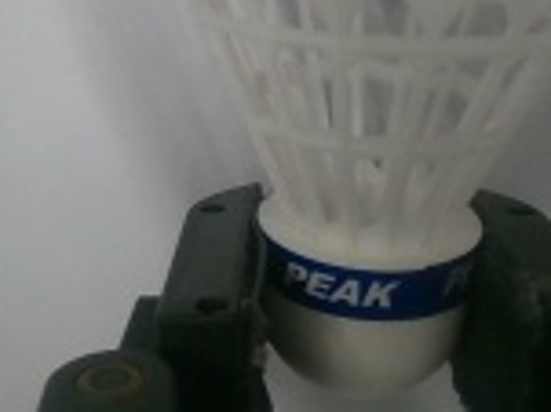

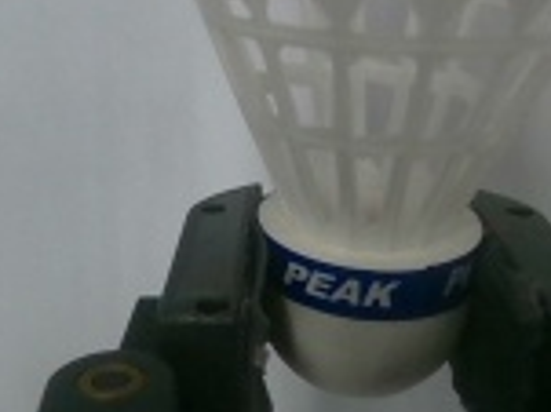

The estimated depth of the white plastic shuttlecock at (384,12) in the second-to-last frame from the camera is six centimetres.
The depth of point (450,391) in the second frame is eighteen centimetres.
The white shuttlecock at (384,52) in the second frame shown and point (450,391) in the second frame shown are fourteen centimetres apart.
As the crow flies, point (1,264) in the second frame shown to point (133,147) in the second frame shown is four centimetres.
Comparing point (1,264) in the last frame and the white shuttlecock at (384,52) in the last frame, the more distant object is point (1,264) in the last frame.
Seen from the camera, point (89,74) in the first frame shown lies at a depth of eleven centimetres.
